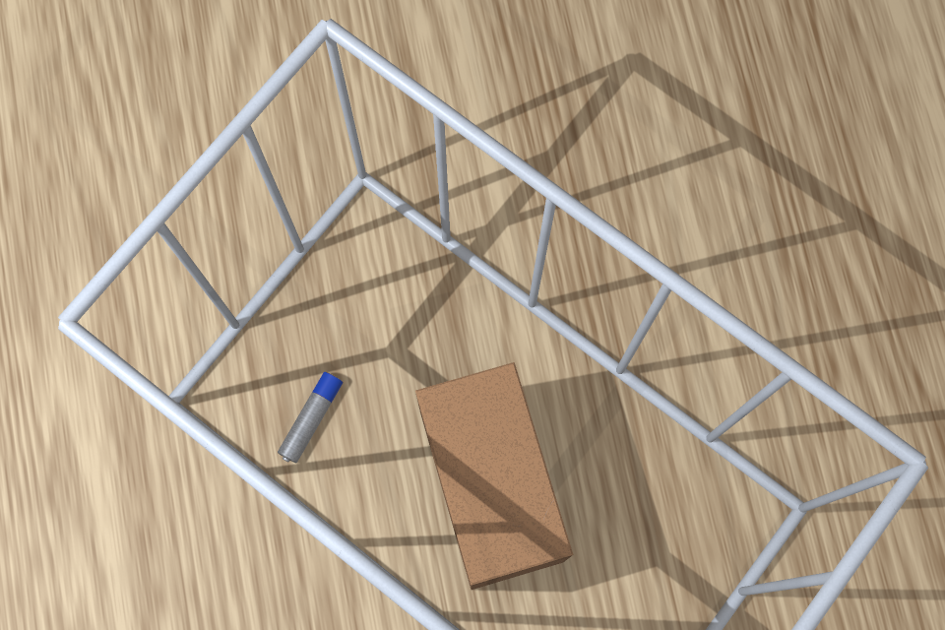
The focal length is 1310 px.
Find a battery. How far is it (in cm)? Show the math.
Pixel: (310, 417)
Edges: (285, 460), (334, 376)
Apparent size = √((334 - 285)² + (460 - 376)²) = 97 px
Physical size ≈ 4.5 cm
Depth = focal length × physical size / apparent size = 1310 × 4.5 / 97 = 60.8 cm
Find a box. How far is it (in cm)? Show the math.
Pixel: (493, 475)
Edges: (465, 376), (522, 574)
Apparent size = √((522 - 465)² + (574 - 376)²) = 206 px
Physical size ≈ 8.6 cm
Depth = focal length × physical size / apparent size = 1310 × 8.6 / 206 = 54.7 cm
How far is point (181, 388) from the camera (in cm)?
61.9
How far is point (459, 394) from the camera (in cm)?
56.1
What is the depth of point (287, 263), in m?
0.63
